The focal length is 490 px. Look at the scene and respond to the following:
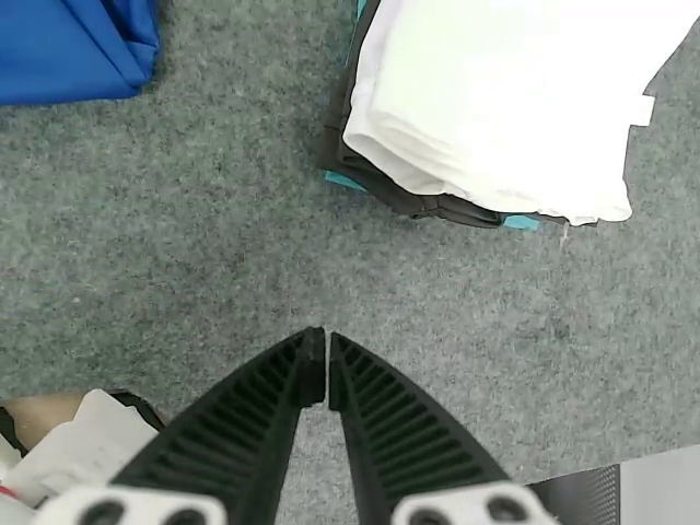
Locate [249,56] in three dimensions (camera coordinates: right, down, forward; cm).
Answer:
(-5.4, -10.0, 24.0)

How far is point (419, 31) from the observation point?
0.207 meters

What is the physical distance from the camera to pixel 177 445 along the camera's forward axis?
8.7 centimetres

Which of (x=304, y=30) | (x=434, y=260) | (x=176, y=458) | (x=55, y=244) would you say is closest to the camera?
(x=176, y=458)

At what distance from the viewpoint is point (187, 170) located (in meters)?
0.234

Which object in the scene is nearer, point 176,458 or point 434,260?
point 176,458

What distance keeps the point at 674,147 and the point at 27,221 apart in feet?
1.293

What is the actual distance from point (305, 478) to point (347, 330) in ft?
0.273

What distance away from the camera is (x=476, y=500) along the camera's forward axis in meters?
0.076

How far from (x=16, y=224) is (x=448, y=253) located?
0.705 ft

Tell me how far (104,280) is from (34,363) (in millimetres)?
46

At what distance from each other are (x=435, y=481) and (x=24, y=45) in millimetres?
218

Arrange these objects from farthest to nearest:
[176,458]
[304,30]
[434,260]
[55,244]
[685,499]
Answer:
[685,499] → [434,260] → [304,30] → [55,244] → [176,458]

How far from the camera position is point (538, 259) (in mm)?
315

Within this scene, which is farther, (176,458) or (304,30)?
(304,30)

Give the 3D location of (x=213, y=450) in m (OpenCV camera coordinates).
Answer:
(-0.026, 0.033, 0.087)

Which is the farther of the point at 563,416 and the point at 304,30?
the point at 563,416

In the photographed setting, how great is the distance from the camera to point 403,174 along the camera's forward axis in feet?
0.729

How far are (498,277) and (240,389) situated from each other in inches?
9.02

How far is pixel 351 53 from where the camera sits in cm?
23.0

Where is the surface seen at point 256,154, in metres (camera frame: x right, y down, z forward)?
(-0.052, -0.054, 0.245)

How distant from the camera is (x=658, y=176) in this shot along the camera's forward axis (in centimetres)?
34.5

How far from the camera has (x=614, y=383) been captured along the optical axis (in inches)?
13.69
